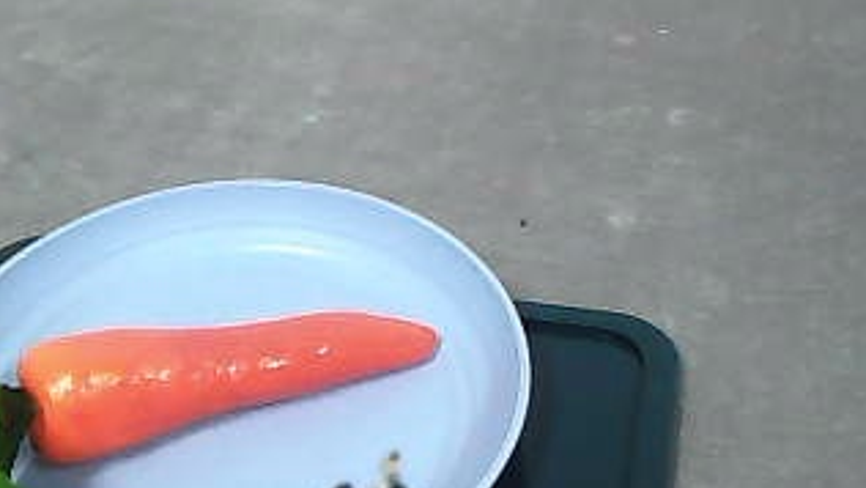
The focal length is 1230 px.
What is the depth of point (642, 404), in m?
0.420
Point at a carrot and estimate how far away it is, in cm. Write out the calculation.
Pixel: (110, 390)
Endpoints: (33, 406), (434, 329)
Span in the image = sqrt((434 - 33)^2 + (406 - 329)^2) = 408 px
Real span: about 13.7 cm
Distance = focal length * real span / span in the image = 1230 * 13.7 / 408 = 41.3 cm
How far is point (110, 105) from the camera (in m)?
0.588
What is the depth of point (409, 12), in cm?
64.8
